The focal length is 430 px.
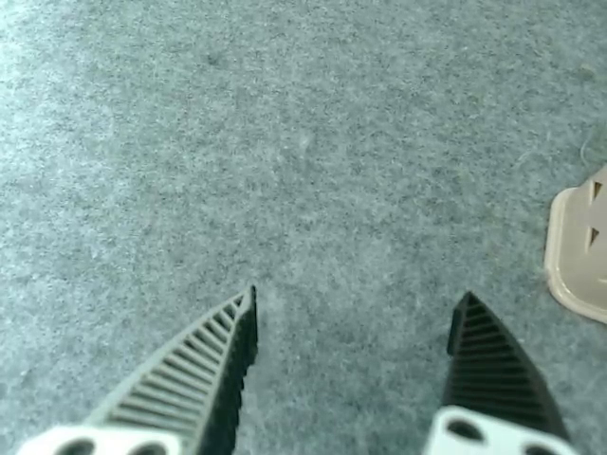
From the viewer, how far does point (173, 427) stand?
0.079 m

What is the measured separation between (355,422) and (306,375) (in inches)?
0.92

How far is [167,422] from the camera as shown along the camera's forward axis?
0.262 ft

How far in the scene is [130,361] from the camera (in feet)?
0.515

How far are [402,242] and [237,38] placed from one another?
134mm

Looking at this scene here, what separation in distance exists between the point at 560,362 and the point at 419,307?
0.059 metres

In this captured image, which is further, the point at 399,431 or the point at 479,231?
the point at 479,231

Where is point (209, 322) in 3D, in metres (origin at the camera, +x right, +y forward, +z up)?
(-0.022, 0.110, -0.025)

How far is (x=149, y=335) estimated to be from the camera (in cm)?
16.1

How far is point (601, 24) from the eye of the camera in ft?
0.855

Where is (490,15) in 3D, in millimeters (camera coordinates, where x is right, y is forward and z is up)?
(115, 253, 121)

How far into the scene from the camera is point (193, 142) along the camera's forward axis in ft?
0.644

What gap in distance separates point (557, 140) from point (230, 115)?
0.536ft

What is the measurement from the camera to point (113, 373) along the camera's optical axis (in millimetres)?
155

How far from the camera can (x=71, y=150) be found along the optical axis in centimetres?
18.9

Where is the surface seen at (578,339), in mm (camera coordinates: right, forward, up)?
(115, 176, -48)

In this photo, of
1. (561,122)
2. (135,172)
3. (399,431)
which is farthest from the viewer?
(561,122)

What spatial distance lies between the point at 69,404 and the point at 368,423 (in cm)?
10.5

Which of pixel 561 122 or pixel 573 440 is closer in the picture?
pixel 573 440

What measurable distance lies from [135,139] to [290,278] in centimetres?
9.4

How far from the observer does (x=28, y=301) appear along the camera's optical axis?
0.162 m

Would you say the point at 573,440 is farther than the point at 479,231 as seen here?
No

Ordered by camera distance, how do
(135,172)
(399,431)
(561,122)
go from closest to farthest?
(399,431), (135,172), (561,122)
